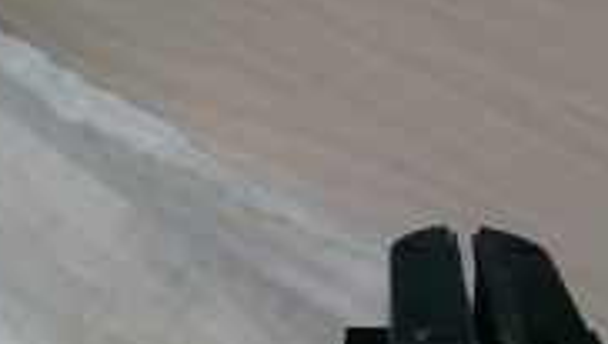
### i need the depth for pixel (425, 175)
Its depth is about 23.4 cm.

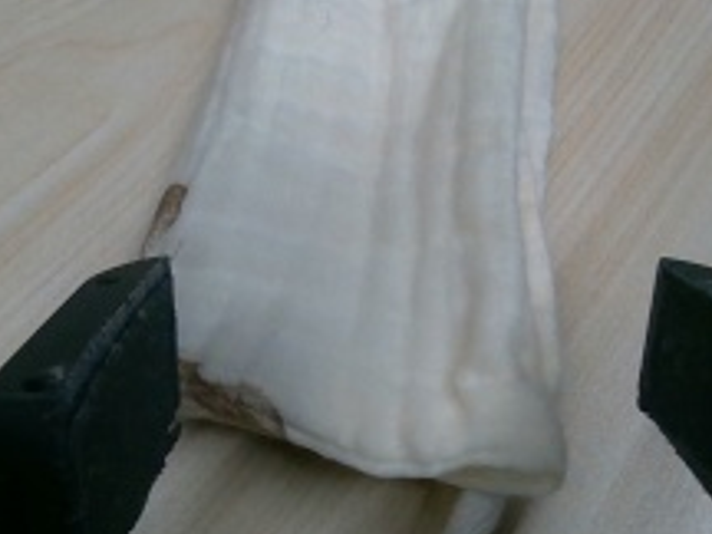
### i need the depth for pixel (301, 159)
Its depth is about 14.6 cm.

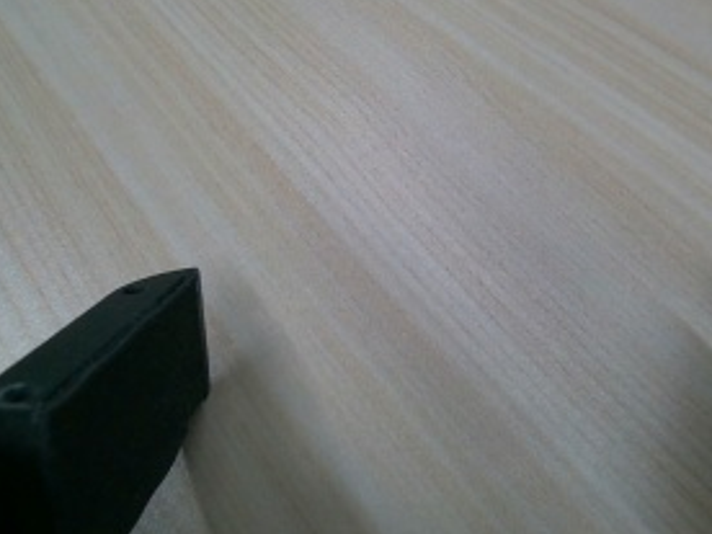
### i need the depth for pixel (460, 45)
Its depth is about 13.2 cm.

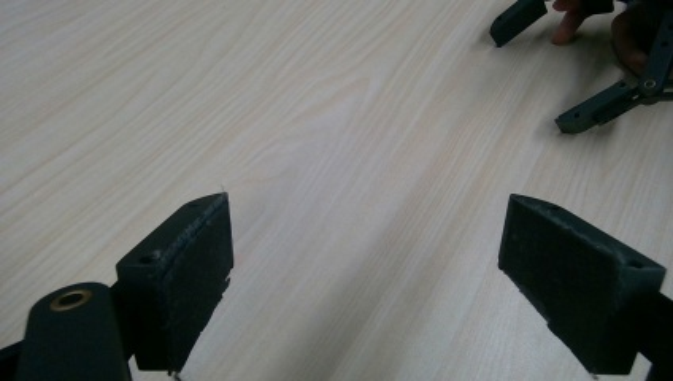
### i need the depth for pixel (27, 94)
Its depth is about 25.2 cm.

